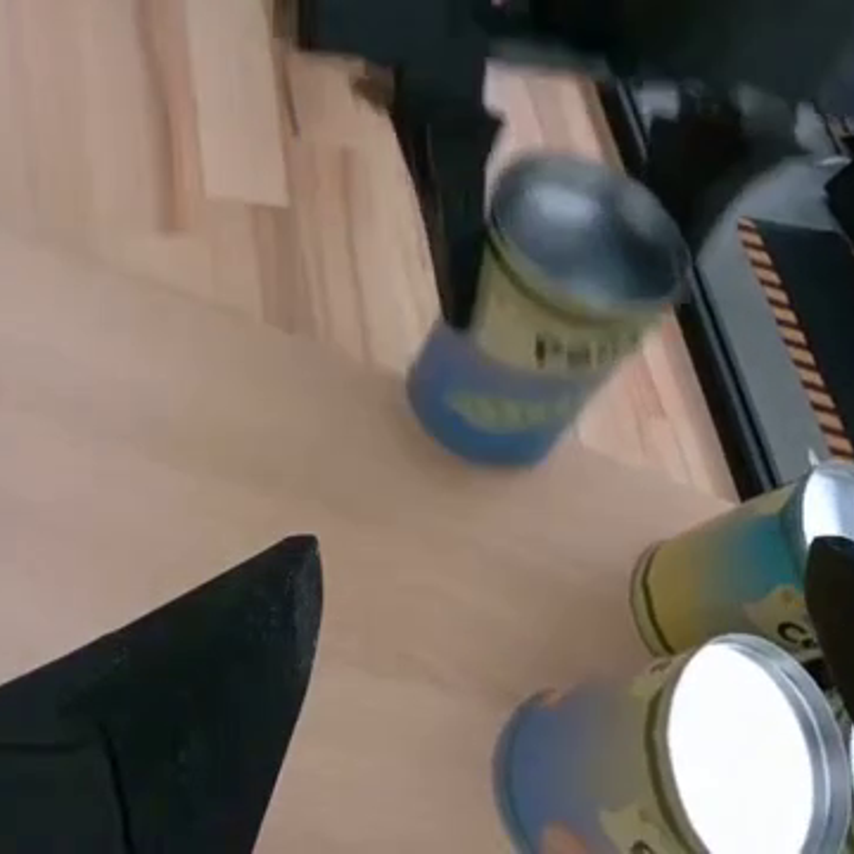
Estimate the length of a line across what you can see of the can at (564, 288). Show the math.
Real span ≈ 12.6 cm
Opposite edges: (488, 463), (615, 175)
Apparent span = √((615 - 488)² + (463 - 175)²) = 315 px
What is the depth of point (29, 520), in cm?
24.3
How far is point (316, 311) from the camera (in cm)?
38.0
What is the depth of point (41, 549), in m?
0.24
